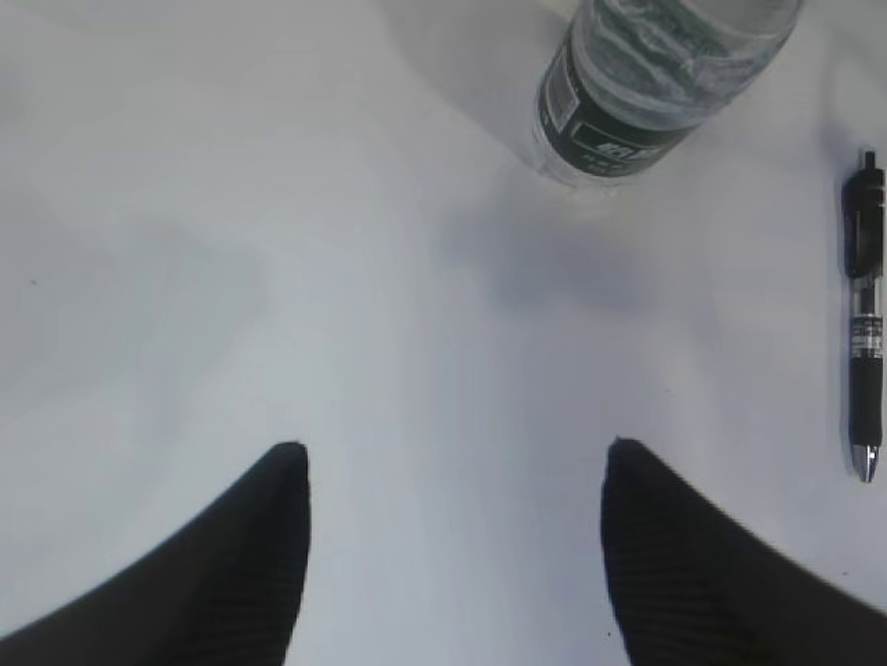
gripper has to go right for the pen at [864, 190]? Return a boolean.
true
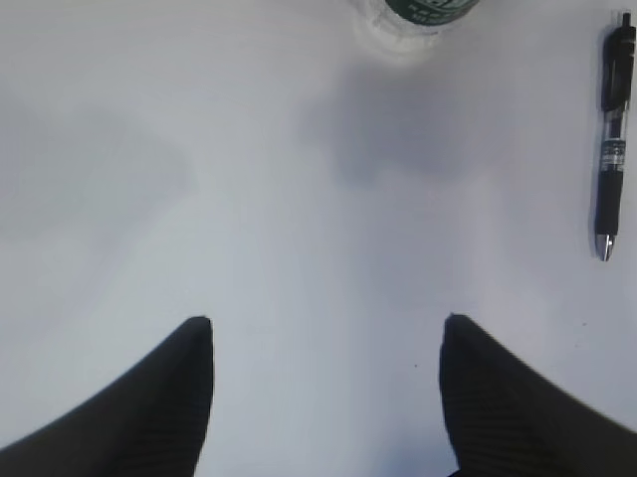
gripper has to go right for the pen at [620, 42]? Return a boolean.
true
